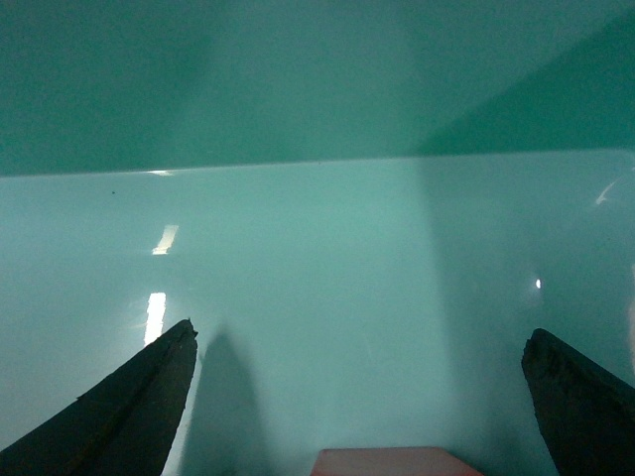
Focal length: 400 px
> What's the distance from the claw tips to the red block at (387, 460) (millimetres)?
Around 29 millimetres to the red block at (387, 460).
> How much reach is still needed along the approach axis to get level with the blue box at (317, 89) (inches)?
1.1 inches in the pointing direction.
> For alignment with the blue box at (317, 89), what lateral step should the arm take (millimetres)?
Maybe 11 millimetres to the left.
